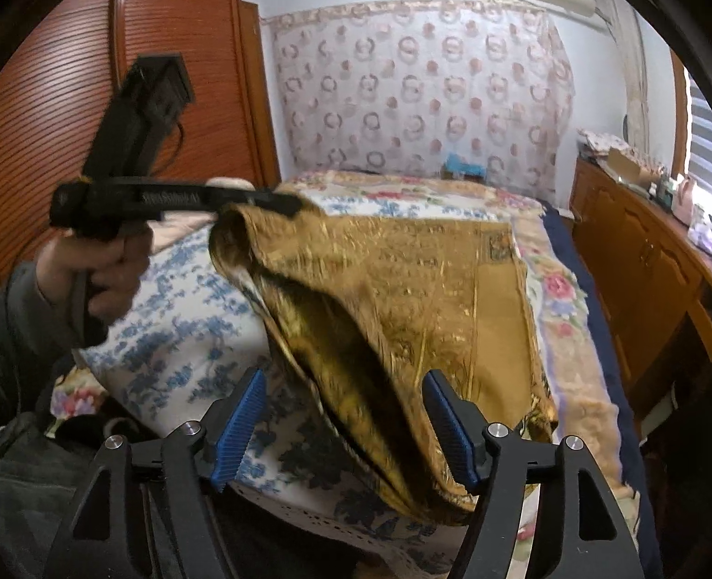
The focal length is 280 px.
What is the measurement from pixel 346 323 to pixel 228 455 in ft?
0.27

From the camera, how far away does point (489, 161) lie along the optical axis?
1772 millimetres

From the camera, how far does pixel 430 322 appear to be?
22.0cm

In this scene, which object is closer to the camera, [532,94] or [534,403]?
[534,403]

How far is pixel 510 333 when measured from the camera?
19.7cm

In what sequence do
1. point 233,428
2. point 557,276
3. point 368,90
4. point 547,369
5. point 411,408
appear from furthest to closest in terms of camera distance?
1. point 368,90
2. point 557,276
3. point 547,369
4. point 411,408
5. point 233,428

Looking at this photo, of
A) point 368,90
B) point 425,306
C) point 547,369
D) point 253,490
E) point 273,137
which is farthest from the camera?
point 273,137

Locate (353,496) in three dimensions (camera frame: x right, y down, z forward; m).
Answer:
(0.000, 0.126, 0.141)

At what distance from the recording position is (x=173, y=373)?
212 mm

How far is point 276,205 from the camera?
6.98 inches

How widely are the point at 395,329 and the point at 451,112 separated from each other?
2070mm

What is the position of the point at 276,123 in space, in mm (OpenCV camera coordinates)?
(-675, -1455, 2117)

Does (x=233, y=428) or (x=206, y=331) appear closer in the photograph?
(x=233, y=428)

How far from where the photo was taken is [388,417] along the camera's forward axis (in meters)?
0.12

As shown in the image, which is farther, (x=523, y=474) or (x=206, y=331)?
(x=206, y=331)

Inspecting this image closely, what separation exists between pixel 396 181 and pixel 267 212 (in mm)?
1396

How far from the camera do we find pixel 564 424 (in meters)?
0.37

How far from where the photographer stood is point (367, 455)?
112mm

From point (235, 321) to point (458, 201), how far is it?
1191mm

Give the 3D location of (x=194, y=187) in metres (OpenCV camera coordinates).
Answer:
(-0.083, -0.054, 0.124)

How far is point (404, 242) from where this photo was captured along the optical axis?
0.35 metres

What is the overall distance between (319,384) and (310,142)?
7.976ft

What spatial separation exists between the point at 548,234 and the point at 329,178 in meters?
1.13
